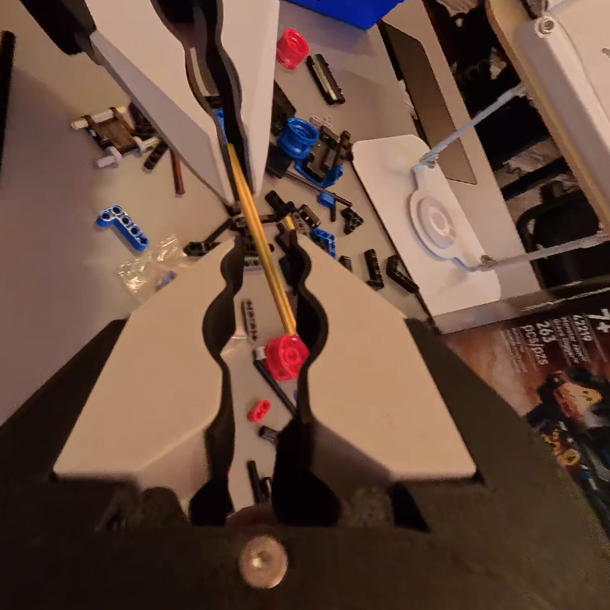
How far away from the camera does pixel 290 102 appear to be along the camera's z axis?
0.369m

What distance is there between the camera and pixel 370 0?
47.2 cm

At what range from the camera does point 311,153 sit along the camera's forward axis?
36.1cm

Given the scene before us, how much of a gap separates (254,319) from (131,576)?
9.17 inches

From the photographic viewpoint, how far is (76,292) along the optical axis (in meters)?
0.213

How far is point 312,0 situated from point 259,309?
0.381 metres

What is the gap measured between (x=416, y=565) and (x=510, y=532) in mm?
17

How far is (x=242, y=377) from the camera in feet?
0.869

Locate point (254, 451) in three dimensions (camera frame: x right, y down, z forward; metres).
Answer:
(-0.033, 0.088, 0.256)

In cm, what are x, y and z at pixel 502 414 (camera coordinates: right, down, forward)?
(3.4, 1.9, 7.8)

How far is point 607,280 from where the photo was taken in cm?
28.3

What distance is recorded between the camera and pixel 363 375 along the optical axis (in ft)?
0.271

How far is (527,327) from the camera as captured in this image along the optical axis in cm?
28.3

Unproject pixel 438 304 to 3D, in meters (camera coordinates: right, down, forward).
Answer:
(0.131, -0.004, 0.429)

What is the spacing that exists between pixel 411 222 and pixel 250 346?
0.835 feet

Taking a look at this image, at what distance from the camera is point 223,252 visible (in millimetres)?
116

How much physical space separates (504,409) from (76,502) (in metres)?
0.072
